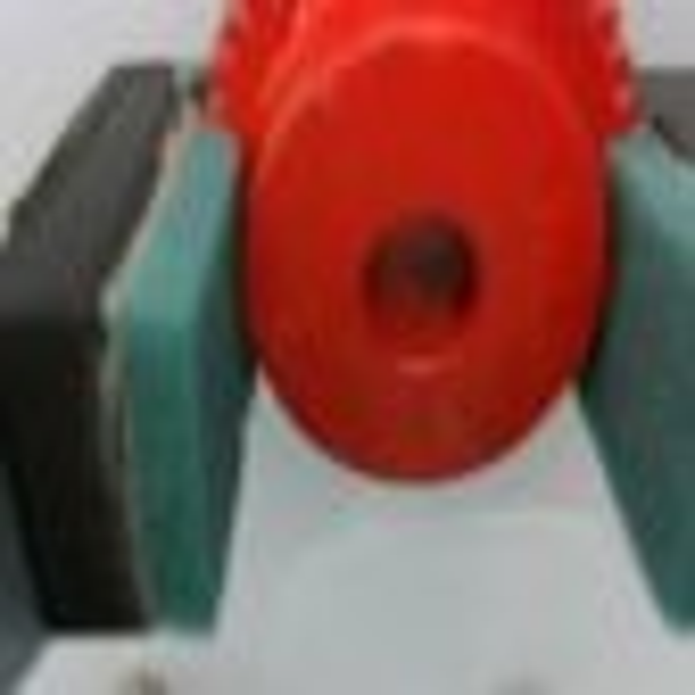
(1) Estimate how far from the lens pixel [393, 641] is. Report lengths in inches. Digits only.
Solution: 11.9
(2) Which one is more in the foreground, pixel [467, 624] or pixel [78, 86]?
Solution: pixel [78, 86]
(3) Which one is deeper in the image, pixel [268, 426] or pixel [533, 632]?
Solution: pixel [533, 632]
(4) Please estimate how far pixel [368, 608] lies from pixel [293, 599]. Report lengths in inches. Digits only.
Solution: 1.5
